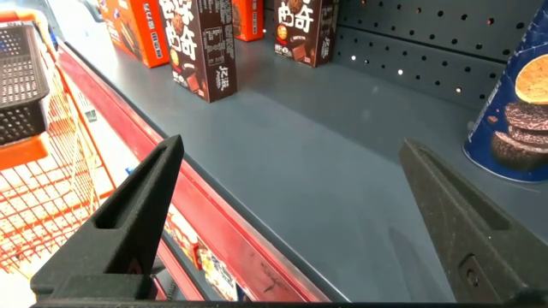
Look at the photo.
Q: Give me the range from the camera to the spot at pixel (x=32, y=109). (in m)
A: It's 0.476 m away.
